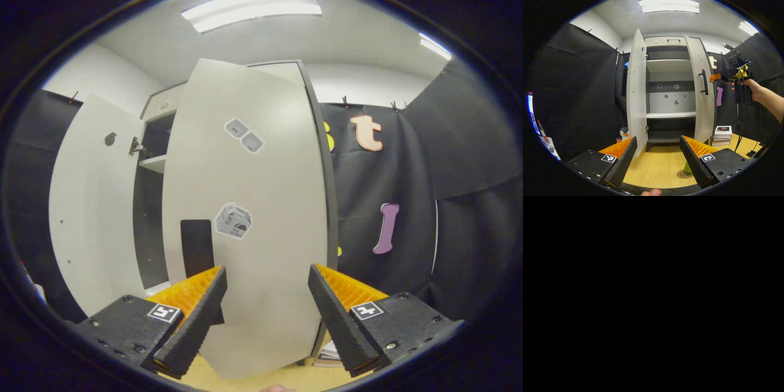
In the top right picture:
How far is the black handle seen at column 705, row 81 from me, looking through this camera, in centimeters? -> 39.7 centimeters
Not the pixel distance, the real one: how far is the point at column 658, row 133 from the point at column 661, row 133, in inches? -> 1.1 inches
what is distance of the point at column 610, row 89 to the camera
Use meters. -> 1.052 meters
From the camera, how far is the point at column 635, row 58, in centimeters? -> 35.3 centimeters
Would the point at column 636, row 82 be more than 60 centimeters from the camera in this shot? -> No
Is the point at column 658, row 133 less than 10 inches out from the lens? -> No
